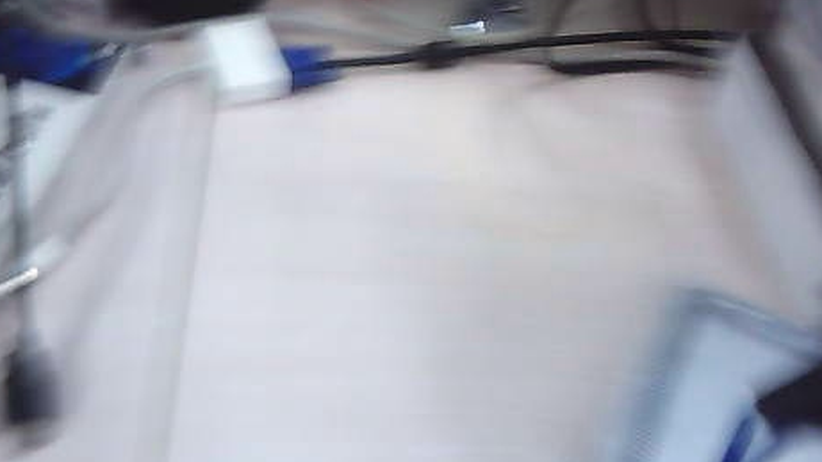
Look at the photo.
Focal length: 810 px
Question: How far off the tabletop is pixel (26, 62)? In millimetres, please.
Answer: About 22 mm.

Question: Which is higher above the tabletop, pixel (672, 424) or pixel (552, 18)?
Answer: Pixel (552, 18).

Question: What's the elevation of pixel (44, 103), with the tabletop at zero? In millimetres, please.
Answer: About 22 mm.

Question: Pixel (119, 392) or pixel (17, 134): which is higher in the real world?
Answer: Pixel (17, 134).

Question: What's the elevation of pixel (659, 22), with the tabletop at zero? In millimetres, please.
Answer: About 22 mm.

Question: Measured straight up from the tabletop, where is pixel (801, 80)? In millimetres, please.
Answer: About 50 mm.

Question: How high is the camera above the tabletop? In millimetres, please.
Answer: About 302 mm.

